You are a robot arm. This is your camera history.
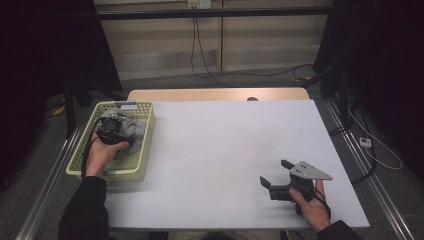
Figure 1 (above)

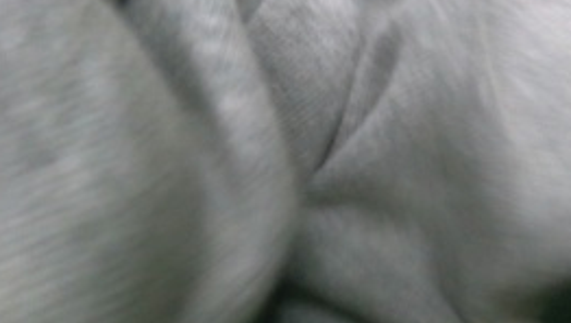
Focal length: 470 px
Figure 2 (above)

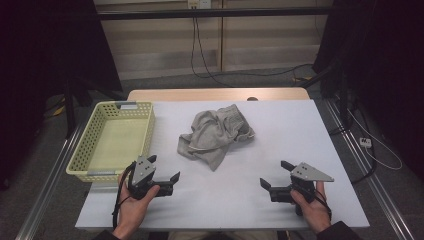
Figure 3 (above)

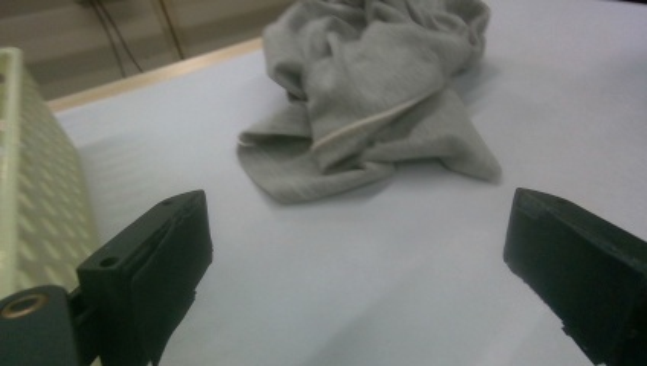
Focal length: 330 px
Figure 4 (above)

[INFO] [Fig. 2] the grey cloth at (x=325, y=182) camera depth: 3.0 inches
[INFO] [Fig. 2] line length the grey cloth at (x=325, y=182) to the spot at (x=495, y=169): 1.1 inches
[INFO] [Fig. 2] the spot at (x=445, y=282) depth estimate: 2.8 inches
